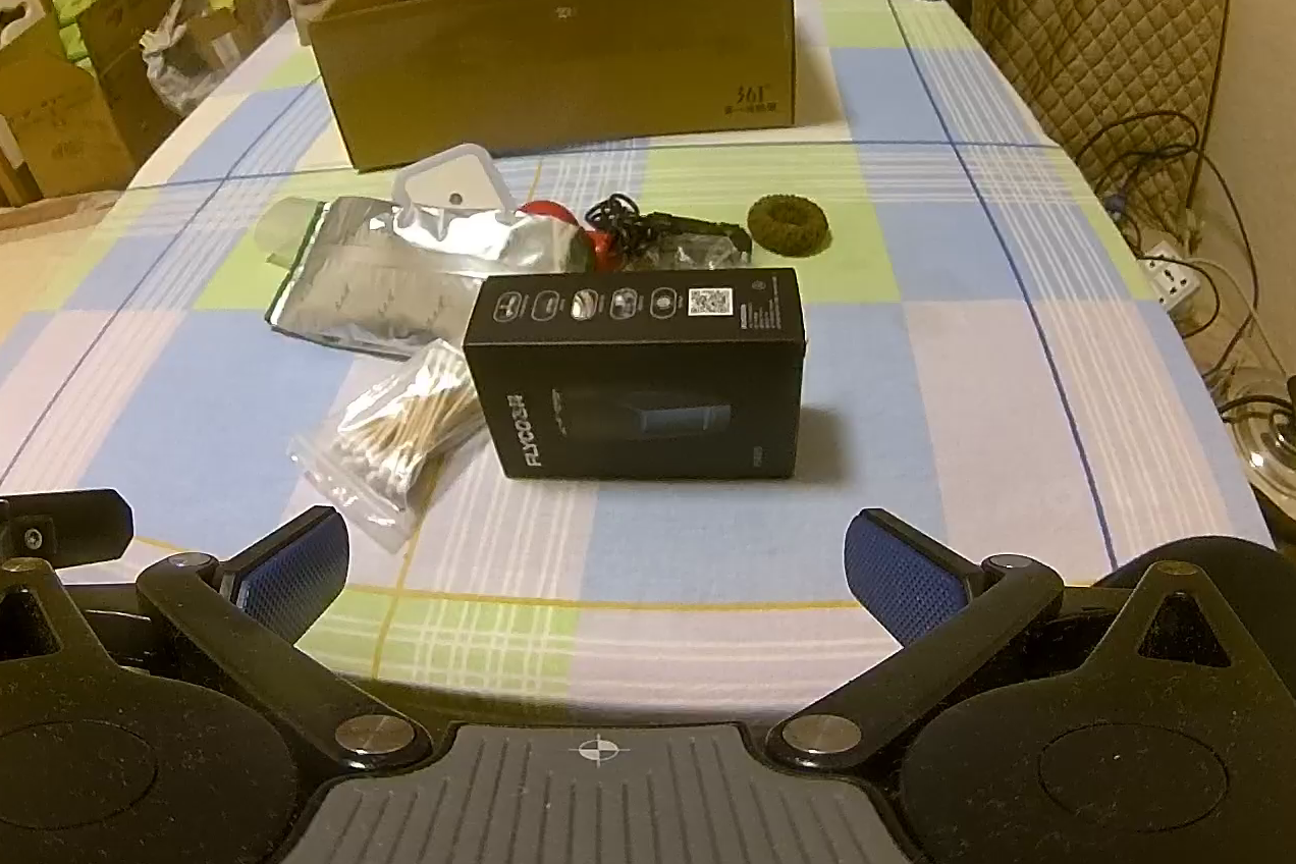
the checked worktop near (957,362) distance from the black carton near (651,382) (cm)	17.0
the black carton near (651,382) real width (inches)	3.5
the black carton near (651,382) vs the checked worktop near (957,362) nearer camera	black carton
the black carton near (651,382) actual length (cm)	12.5
